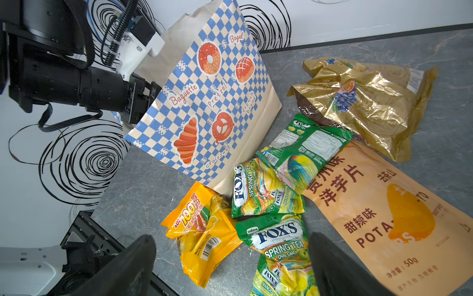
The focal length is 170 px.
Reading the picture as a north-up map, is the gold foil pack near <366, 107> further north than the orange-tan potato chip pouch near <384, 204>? Yes.
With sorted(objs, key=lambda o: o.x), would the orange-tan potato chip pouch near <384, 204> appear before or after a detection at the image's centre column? After.
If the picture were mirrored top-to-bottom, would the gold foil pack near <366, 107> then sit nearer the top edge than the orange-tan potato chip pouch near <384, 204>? No.
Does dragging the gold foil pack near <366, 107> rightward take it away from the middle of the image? Yes.
